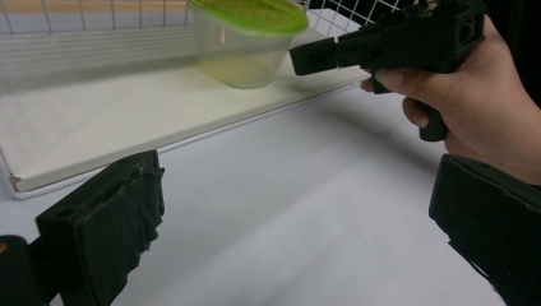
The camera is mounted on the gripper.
Range to point (155,111)?
=> approximately 0.200 meters
How far does point (51,130) lie from the point of view of this shot?
=> approximately 0.163 meters
Quick one: depth of point (218,227)?
=> approximately 0.164 meters
which is deeper point (264,236) or point (69,78)
=> point (69,78)
